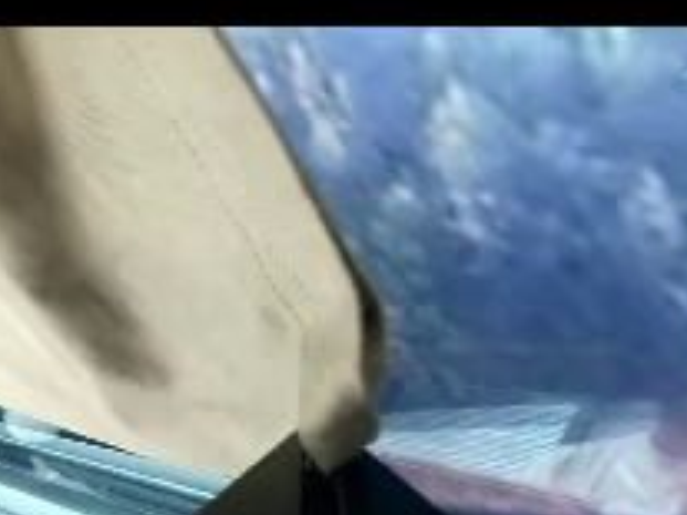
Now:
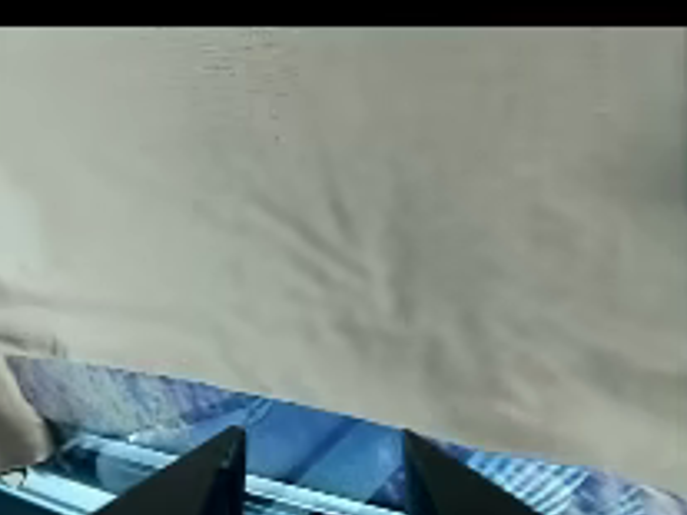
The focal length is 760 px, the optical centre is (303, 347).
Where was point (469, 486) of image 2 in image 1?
on the gripper
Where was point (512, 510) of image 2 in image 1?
on the gripper
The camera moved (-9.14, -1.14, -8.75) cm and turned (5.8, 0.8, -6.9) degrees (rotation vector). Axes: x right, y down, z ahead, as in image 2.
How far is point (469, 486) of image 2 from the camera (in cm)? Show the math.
Same point in image 1: it moves with the camera, so can't triangulate
Depth ~ 13.2 cm
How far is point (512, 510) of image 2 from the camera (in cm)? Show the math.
Same point in image 1: it moves with the camera, so can't triangulate
Depth ~ 12.2 cm
